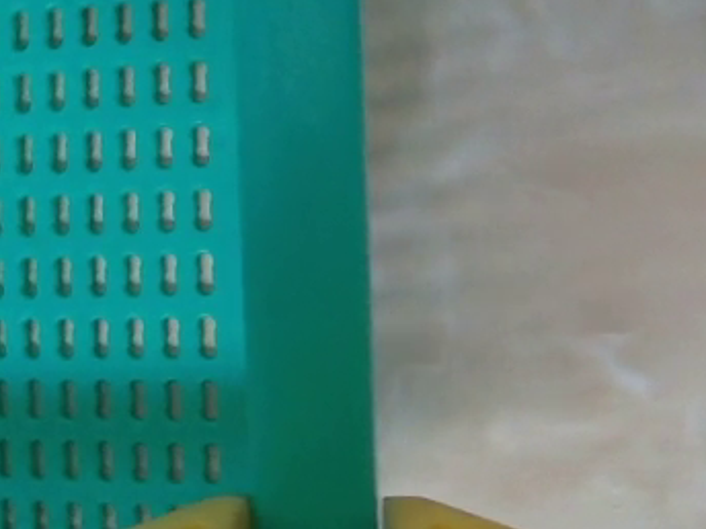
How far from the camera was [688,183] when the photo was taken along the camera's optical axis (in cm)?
17.7

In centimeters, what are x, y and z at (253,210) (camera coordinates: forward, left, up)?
(8.3, 1.0, 0.6)

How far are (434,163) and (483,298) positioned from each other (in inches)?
1.28

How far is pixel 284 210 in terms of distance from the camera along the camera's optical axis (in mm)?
82

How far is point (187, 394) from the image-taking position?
0.535 feet

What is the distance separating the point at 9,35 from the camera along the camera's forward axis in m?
0.167

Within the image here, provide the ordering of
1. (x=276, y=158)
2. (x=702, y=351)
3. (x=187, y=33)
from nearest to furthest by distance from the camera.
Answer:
(x=276, y=158) < (x=187, y=33) < (x=702, y=351)

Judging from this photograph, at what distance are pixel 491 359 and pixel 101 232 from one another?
90 millimetres

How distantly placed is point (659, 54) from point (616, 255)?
0.045 metres

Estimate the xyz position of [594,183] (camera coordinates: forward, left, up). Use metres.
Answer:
(0.179, -0.053, 0.018)

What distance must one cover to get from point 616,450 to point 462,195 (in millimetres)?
66

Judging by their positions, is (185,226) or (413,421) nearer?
(185,226)

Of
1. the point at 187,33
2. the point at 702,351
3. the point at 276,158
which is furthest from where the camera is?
the point at 702,351

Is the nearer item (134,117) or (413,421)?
(134,117)

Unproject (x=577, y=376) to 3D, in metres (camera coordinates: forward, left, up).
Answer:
(0.183, -0.050, -0.025)

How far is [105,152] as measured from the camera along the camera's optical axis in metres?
0.164

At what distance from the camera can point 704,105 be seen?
0.576ft

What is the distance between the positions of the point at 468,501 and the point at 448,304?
4.5 centimetres

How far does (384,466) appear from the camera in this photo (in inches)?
7.47

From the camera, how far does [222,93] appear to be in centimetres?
15.7

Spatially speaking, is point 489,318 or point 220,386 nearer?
point 220,386

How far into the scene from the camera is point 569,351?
18.3 cm

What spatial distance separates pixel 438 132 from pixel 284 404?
0.366ft
